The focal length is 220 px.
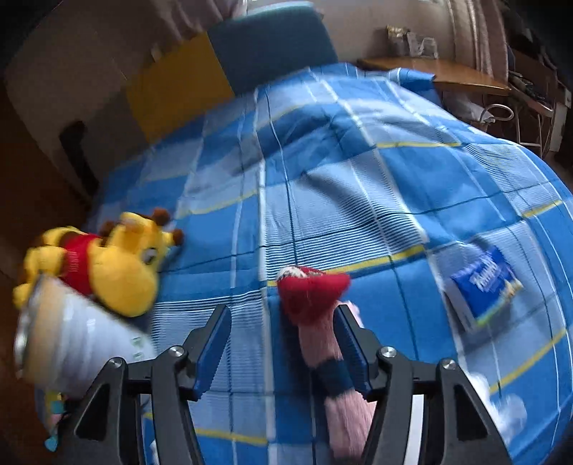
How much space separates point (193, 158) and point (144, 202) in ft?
0.520

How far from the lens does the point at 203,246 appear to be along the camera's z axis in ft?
0.934

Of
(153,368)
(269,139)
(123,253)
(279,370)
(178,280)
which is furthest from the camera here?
(269,139)

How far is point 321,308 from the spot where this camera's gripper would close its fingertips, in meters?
0.027

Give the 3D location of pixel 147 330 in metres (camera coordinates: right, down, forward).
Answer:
(-0.175, 0.105, 0.234)

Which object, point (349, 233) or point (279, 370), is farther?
point (349, 233)

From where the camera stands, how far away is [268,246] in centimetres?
24.7

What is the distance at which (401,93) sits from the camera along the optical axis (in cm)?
36.6

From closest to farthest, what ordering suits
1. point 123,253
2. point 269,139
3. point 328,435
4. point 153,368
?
point 153,368 < point 328,435 < point 123,253 < point 269,139

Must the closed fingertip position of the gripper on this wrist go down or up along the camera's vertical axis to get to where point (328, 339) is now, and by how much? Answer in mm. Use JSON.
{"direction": "down", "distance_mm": 26}

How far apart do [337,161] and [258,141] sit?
0.164 metres

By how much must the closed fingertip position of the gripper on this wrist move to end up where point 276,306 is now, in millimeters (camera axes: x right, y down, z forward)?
(-6, 17, 76)

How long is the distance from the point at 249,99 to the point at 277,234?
0.479 meters

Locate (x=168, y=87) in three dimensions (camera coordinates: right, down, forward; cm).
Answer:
(-38.5, -55.4, 52.3)

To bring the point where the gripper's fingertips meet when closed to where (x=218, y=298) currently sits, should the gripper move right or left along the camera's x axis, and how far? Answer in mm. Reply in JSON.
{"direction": "left", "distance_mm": 70}

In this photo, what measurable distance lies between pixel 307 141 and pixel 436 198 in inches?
8.04

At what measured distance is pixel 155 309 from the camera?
9.70 inches

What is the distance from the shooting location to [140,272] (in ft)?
0.712

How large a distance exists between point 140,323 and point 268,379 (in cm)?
19.4

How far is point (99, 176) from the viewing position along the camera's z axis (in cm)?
69.5

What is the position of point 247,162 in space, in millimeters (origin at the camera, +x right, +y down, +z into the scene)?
(-61, -157, 368)

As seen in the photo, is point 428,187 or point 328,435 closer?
point 328,435

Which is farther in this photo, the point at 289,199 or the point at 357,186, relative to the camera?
the point at 289,199

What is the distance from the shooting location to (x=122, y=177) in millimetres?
495

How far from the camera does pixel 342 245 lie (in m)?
0.218

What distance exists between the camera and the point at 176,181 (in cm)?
42.5

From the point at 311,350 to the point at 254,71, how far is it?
29.40 inches
